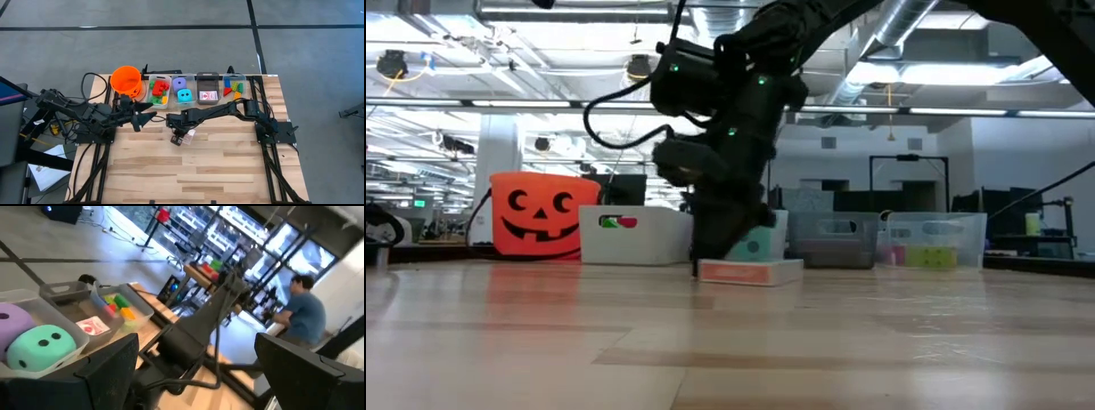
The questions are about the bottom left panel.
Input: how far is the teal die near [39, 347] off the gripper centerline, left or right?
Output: left: 10.6 inches
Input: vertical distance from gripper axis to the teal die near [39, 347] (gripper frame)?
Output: down: 4.8 inches
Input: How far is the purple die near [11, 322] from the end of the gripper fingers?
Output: around 15.4 inches
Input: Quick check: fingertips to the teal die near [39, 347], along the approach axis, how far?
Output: around 7.4 inches
